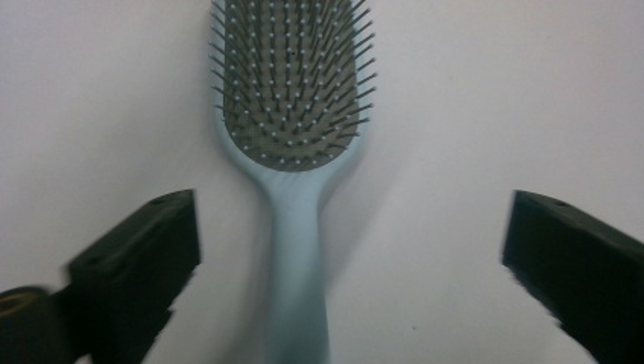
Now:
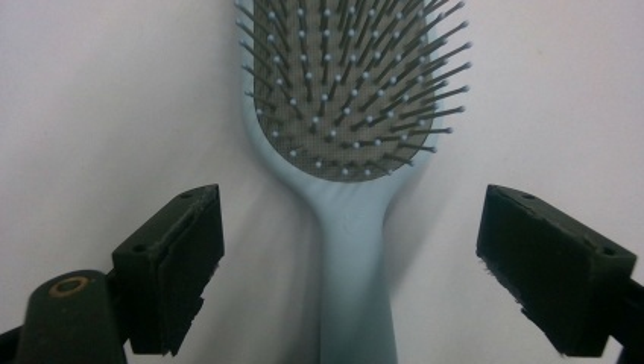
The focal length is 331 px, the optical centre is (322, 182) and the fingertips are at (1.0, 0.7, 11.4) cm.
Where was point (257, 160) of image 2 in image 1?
[225, 155]
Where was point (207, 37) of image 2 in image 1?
[190, 62]
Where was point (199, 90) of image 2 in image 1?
[183, 102]
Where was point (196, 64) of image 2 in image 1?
[181, 83]
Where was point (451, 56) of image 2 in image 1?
[365, 68]
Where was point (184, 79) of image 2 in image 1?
[171, 94]
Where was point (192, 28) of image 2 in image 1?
[178, 55]
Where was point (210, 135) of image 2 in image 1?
[190, 137]
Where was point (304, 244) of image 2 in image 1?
[260, 224]
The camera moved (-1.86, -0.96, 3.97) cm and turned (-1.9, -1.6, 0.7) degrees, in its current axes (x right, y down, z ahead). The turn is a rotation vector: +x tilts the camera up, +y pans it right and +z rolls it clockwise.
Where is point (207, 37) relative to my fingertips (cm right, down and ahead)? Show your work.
Match in image 1: (190, 62)
Lens distortion: small
Without the rotation = (190, 62) rotated by (1.9, 1.6, -0.7) degrees = (198, 52)
Disparity in y = 52 - 37 = 15 px
Pixels from centre = 52 - 182 = -130 px
Depth = (focal length · move down - pixels from centre · move ahead) / disparity = (331 · (-0.96) - (-130) · 3.97) / 15 = (-317.76 - (-516.1)) / 15 = 198.34 / 15 = 13.2 cm
Right of the camera = (x - centre x) · depth / focal length = (207 - 322) · 13.2 / 331 = -4.6 cm
Down from the camera = (y - centre y) · depth / focal length = (37 - 182) · 13.2 / 331 = -5.8 cm
From the fingertips = (right, down, depth) - fingertips = (-4.6, -5.8, 13.2) - (1.0, 0.7, 11.4) = (-5.6, -6.5, 1.8) cm
Would closing now pinch that exact spot? no
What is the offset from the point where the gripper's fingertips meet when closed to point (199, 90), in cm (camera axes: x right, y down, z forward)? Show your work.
Match in image 1: (183, 102)
Lens distortion: small
Without the rotation = (183, 102) rotated by (1.9, 1.6, -0.7) degrees = (192, 93)
Disparity in x = 192 - 199 = -7 px, too small to triangulate
Depth ≈ 12.8 cm
Right of the camera = (x - centre x) · depth / focal length = (199 - 322) · 12.8 / 331 = -4.8 cm
Down from the camera = (y - centre y) · depth / focal length = (90 - 182) · 12.8 / 331 = -3.6 cm
From the fingertips = (right, down, depth) - fingertips = (-4.8, -3.6, 12.8) - (1.0, 0.7, 11.4) = (-5.8, -4.3, 1.4) cm
Would closing now pinch that exact spot? no
